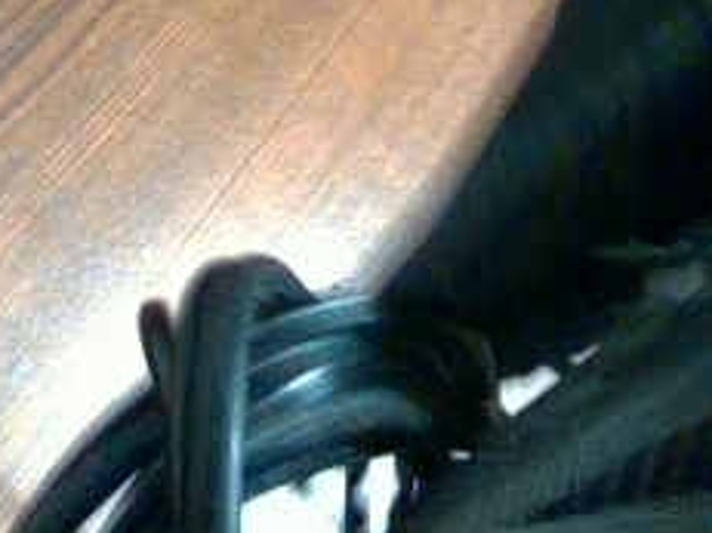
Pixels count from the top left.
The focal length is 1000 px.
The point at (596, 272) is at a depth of 15 cm.
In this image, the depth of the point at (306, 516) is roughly 34 cm.
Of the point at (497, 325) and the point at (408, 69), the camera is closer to the point at (497, 325).
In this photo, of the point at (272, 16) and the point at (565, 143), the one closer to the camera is the point at (565, 143).
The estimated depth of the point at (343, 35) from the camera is 43 cm.
